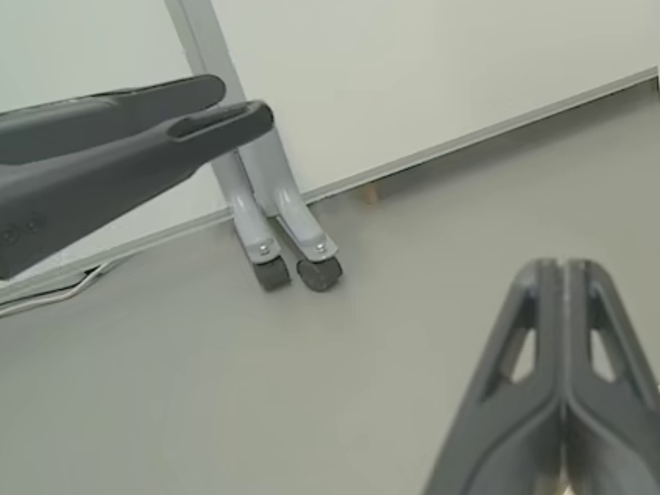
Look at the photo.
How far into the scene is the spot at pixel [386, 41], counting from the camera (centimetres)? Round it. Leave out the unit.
133
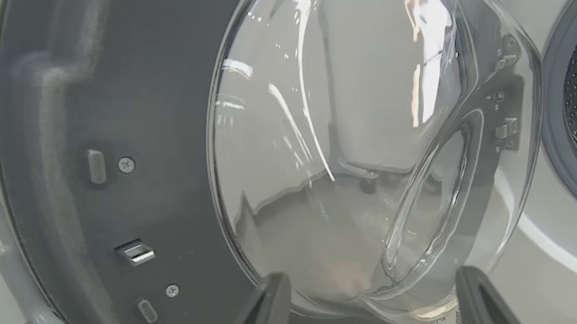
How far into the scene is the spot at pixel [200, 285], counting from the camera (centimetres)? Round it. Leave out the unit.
27
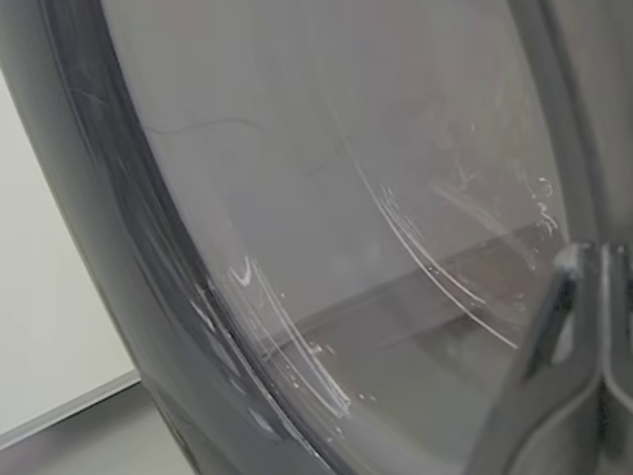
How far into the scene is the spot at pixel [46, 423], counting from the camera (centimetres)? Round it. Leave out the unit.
134
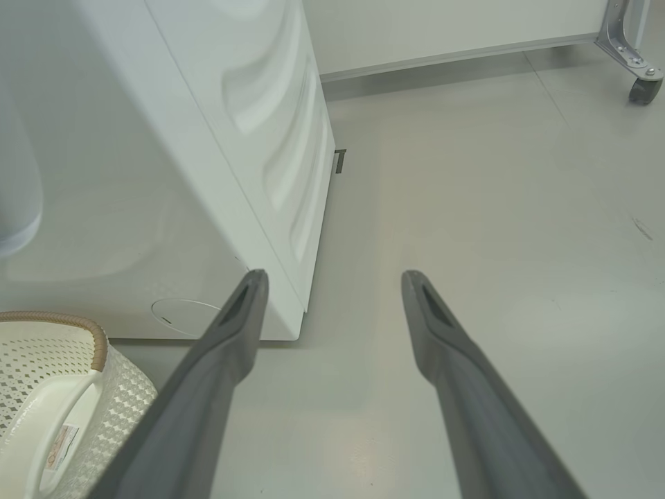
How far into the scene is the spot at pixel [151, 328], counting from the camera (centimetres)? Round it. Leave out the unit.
43
